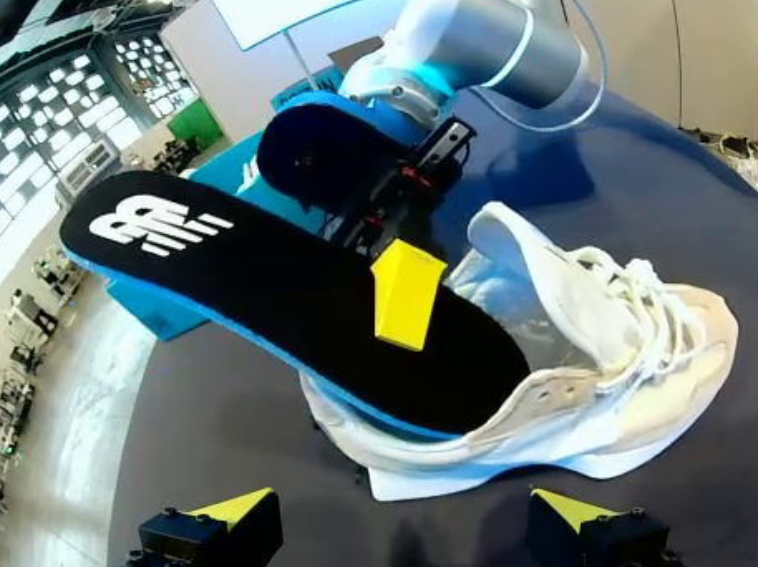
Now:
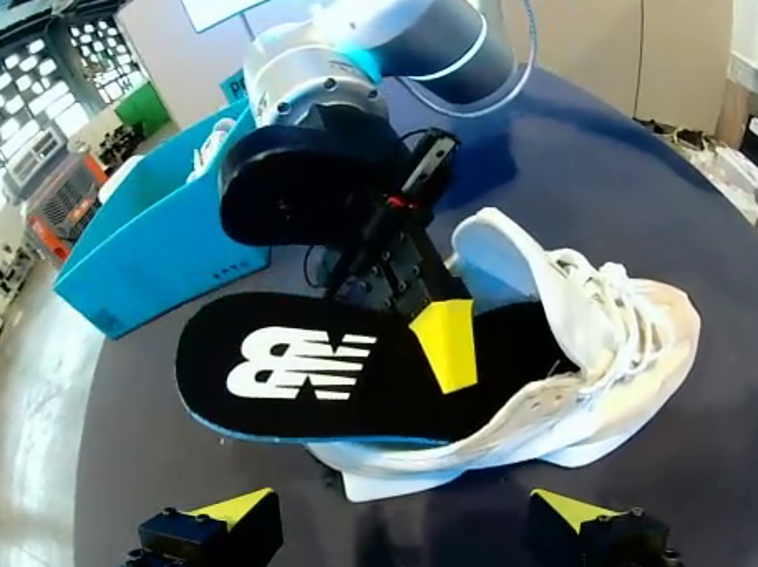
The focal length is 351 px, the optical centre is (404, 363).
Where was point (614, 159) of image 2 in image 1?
[653, 166]
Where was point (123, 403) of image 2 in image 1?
[169, 400]
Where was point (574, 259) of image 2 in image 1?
[598, 257]
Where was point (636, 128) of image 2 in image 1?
[675, 134]
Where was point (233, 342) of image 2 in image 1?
moved
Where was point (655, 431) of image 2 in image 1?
[690, 443]
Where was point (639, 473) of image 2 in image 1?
[671, 486]
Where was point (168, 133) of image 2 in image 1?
[220, 147]
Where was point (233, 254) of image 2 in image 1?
hidden
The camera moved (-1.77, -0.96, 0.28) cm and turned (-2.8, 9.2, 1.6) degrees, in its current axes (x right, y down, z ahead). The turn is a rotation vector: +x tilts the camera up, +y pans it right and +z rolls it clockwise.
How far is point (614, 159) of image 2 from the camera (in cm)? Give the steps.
Same point in image 1: (653, 166)
Lens distortion: too large to triangulate
Depth by eye ~ 36.8 cm
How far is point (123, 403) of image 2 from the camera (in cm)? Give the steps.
Same point in image 1: (169, 400)
Lens distortion: too large to triangulate
Depth by eye ~ 33.0 cm
